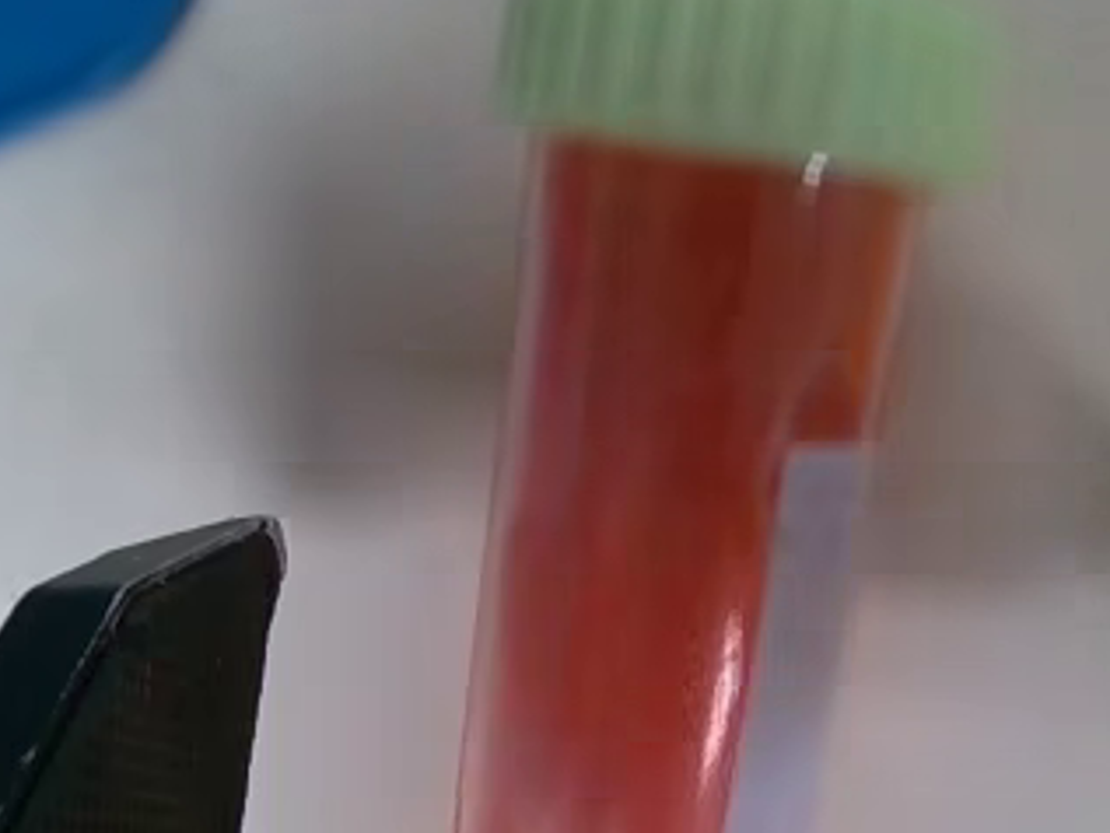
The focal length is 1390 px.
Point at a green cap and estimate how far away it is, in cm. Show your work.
Position in the image: (653, 43)
Edge pixels: (510, 21), (988, 89)
Size in pixels = √((988 - 510)² + (89 - 21)²) = 483 px
Real size ≈ 3.1 cm
Depth = focal length × real size / size in pixels = 1390 × 3.1 / 483 = 8.9 cm
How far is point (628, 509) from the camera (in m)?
0.094
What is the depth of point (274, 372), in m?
0.121
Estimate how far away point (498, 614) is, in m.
0.105
